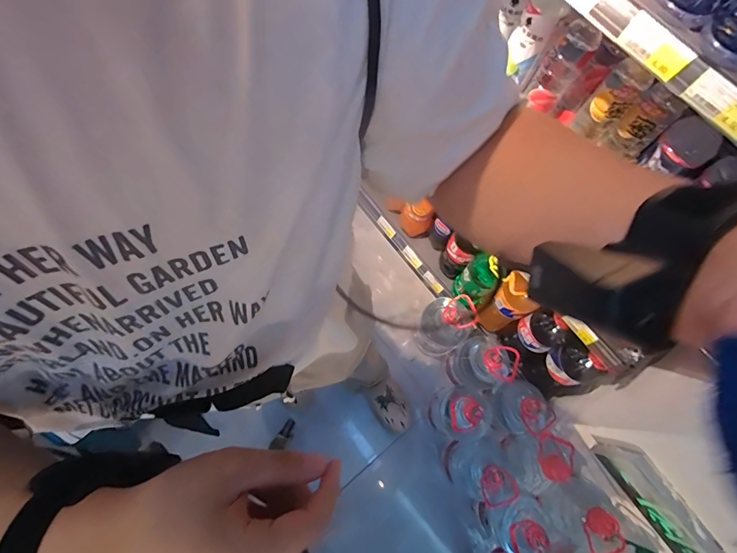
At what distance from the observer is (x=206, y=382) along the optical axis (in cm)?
32.6

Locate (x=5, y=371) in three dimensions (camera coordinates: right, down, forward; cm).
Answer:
(-22.7, 5.9, 25.1)

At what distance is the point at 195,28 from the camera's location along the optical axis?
0.445 feet

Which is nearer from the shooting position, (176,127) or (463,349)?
(176,127)

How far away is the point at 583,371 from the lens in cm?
106.5

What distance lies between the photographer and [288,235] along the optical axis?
0.808 feet

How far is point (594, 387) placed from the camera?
1.09m

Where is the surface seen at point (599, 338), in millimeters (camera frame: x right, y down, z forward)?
(533, 143, 926)

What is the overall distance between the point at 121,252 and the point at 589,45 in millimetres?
720

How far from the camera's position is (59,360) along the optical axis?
9.68 inches

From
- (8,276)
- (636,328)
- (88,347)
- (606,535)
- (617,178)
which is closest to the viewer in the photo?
(636,328)

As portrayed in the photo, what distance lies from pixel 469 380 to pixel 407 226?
0.56m

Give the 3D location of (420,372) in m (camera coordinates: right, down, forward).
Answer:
(0.189, 0.346, 1.448)

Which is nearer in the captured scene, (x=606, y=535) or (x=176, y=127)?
(x=176, y=127)

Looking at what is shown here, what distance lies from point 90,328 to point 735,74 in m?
0.67

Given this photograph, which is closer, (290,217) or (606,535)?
(290,217)

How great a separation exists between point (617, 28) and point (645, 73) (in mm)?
143

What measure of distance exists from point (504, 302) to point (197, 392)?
36.06 inches

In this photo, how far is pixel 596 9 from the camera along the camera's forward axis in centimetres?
51.6

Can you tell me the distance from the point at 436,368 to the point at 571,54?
1.06 meters

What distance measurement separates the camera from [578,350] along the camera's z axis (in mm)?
1041

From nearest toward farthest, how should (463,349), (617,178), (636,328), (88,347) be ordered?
(636,328), (617,178), (88,347), (463,349)

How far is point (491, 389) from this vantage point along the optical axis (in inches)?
48.93
